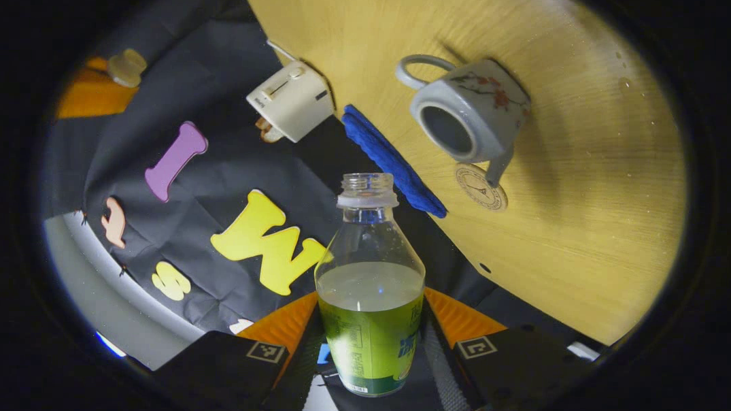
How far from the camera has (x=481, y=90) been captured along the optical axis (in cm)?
8.3

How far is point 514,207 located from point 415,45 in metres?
0.220

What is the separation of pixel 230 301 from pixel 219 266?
7.51 inches

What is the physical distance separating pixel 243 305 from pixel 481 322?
87.8 centimetres

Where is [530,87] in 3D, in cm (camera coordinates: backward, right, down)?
(-8.4, 10.0, -8.0)

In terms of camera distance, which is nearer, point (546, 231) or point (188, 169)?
point (546, 231)

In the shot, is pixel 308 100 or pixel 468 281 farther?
pixel 468 281

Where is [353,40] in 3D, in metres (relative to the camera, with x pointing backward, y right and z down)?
(-0.182, -0.015, -0.216)

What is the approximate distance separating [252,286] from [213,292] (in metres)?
0.215

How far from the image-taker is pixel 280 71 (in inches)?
12.97

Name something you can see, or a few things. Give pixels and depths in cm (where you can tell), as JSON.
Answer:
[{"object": "bottle", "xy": [369, 292], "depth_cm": 9.1}, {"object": "teapot", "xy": [469, 114], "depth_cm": 8.7}, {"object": "blue cloth", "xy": [391, 162]}, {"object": "coaster", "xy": [481, 186]}]

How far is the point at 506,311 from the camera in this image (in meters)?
0.648

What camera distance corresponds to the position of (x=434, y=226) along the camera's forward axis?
0.689 meters

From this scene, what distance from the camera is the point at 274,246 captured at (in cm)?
62.1

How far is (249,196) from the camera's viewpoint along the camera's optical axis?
1.885 ft

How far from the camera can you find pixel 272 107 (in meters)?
0.338

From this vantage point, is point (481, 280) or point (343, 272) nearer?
point (343, 272)

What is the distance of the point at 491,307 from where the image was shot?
0.705 meters
